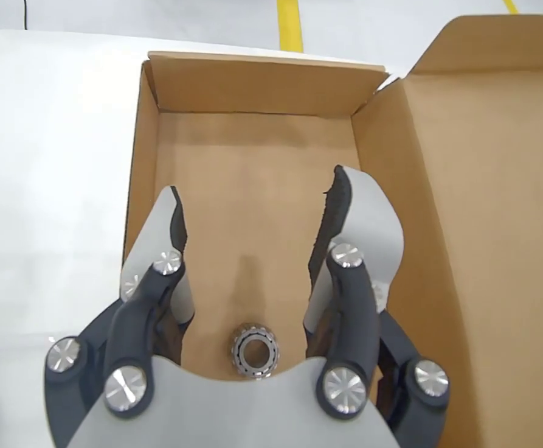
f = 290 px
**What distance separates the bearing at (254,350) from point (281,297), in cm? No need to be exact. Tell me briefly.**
Taking depth into account, the bearing at (254,350) and point (281,297) are 4 centimetres apart.

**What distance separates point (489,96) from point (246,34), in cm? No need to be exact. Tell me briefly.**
Taking depth into account, point (489,96) and point (246,34) are 106 centimetres apart.

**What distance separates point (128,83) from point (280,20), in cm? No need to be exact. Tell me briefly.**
Taking depth into account, point (128,83) and point (280,20) are 110 centimetres apart.

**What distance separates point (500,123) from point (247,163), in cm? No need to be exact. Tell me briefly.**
Taking depth into account, point (500,123) and point (247,163) are 22 centimetres apart.

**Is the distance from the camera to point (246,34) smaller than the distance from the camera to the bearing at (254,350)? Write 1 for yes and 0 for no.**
0

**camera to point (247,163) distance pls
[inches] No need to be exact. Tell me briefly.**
Looking through the camera, point (247,163) is about 10 inches away.

